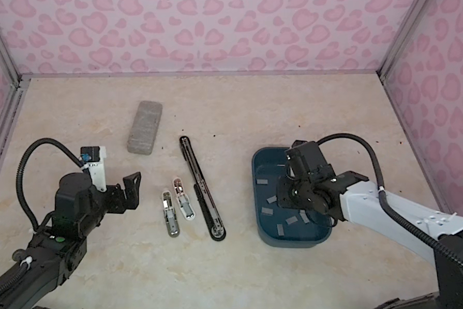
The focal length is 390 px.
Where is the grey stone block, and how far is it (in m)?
(142, 135), 1.050 m
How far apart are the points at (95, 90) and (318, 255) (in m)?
0.771
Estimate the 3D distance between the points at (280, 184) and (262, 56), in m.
0.517
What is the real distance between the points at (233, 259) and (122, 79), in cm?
64.0
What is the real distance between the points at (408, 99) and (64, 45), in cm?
105.5
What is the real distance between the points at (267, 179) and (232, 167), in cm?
9.6
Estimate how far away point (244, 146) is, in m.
1.064
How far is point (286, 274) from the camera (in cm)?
84.5
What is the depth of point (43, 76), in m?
1.256
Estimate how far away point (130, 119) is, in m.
1.123
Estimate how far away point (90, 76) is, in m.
1.247
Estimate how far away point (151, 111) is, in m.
1.101
